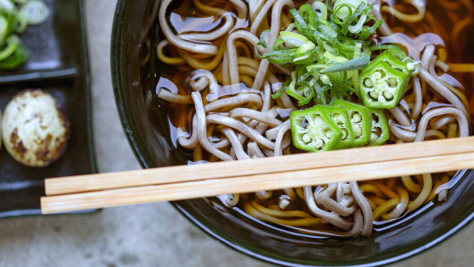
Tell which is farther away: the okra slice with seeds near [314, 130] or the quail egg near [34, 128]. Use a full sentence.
Given the okra slice with seeds near [314, 130] and the quail egg near [34, 128], the farther one from the lens is the quail egg.
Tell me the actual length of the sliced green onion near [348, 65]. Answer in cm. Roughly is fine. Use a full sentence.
In real life, the sliced green onion near [348, 65] is about 2cm long.
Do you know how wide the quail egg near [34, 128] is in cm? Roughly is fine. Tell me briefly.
The quail egg near [34, 128] has a width of 3cm.
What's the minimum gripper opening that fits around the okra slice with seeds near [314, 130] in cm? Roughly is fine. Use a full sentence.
Measured across, the okra slice with seeds near [314, 130] comes to 2cm.
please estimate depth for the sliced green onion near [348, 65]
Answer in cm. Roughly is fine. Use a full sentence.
The camera is separated from the sliced green onion near [348, 65] by 21cm.
